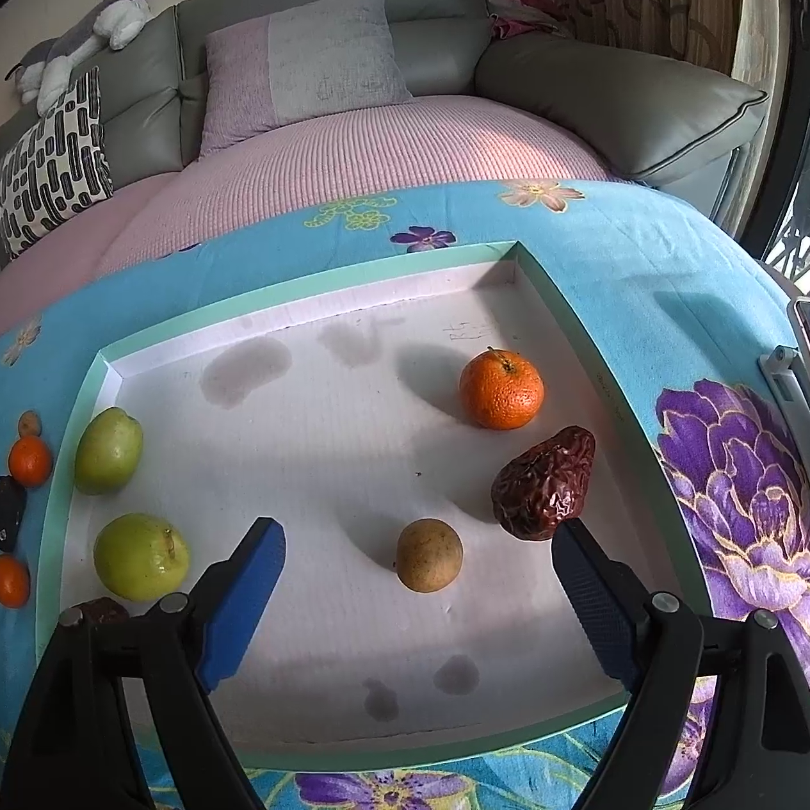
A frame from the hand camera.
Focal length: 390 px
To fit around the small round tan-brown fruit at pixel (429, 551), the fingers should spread 2.3 centimeters.
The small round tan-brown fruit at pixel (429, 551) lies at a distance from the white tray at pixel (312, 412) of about 10.0 centimeters.
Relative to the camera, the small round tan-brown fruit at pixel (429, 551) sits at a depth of 12.8 centimeters.
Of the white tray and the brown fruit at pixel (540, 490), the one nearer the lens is the brown fruit.
